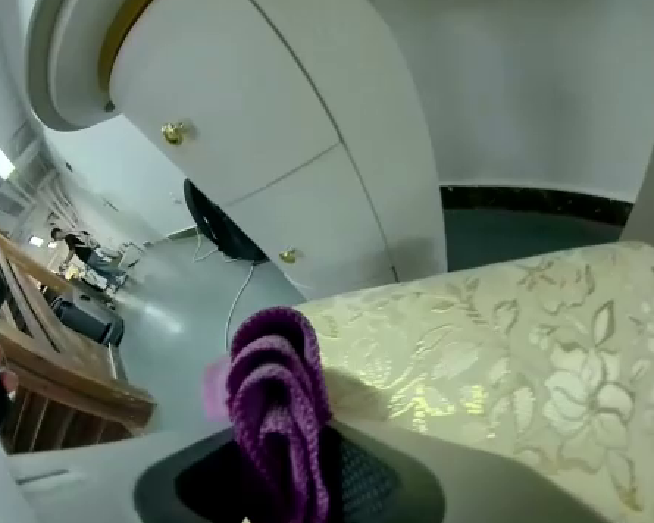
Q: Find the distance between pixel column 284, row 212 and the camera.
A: 28.9 centimetres.
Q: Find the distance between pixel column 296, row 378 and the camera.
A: 6.7 centimetres.
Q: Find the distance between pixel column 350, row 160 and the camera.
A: 25.1 centimetres.
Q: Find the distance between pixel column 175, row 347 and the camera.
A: 98.6 centimetres.
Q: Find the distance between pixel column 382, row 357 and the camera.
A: 12.2 centimetres.
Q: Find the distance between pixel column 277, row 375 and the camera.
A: 6.4 centimetres.
